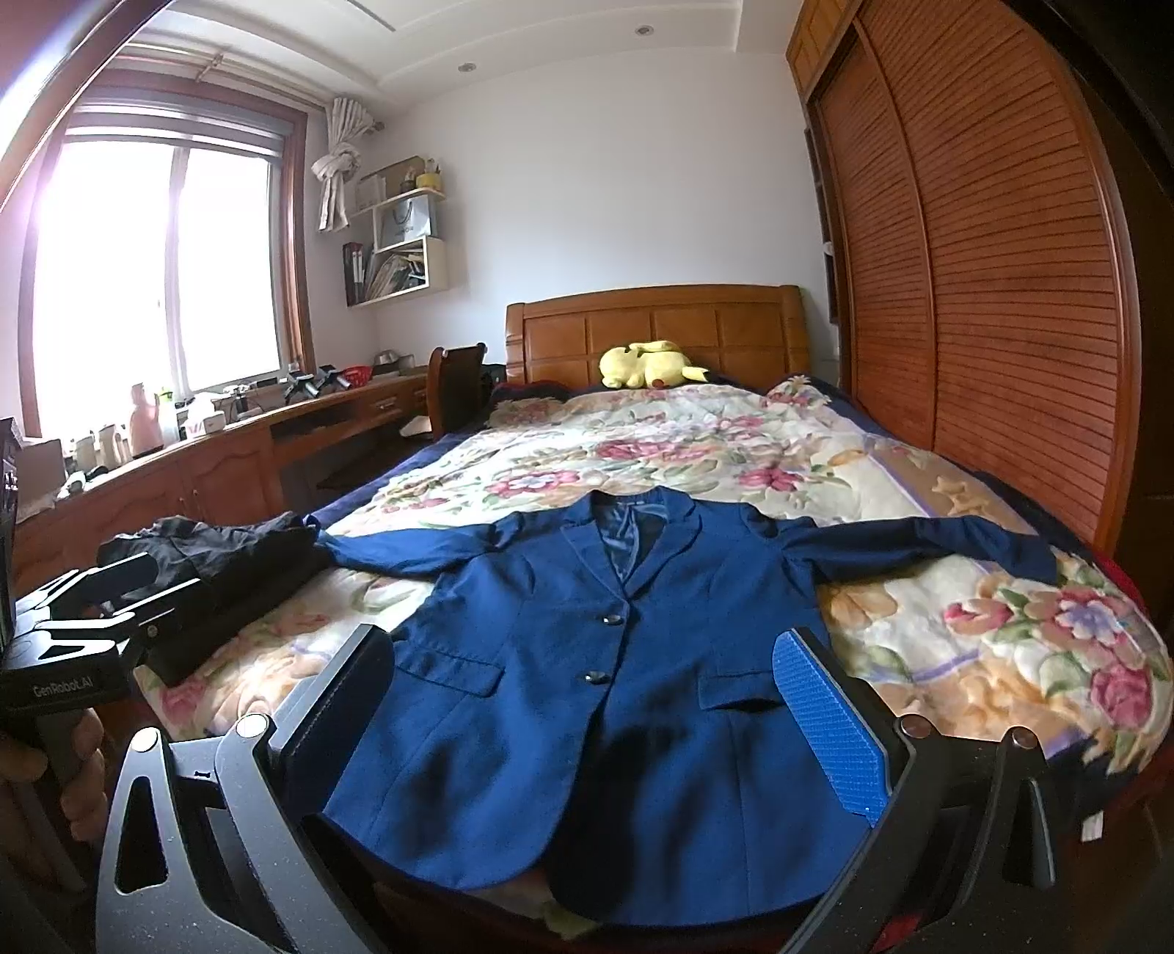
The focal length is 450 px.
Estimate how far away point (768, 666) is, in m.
0.34
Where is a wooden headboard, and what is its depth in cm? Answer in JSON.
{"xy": [748, 332], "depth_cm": 180.1}
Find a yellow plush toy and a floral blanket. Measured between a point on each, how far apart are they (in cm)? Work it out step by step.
Yellow plush toy: pixel (654, 362), depth ~ 175.4 cm
Floral blanket: pixel (910, 627), depth ~ 36.6 cm
Offset across the image ~ 69.0 cm
Depth offset = 175.4 - 36.6 = 138.8 cm
Distance = sqrt(offset across the image**2 + depth offset**2) = sqrt(69.0**2 + 138.8**2) = 155.0 cm
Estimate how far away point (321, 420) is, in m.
1.50
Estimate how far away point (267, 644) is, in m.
0.43
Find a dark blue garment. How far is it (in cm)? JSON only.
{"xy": [577, 717], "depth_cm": 30.2}
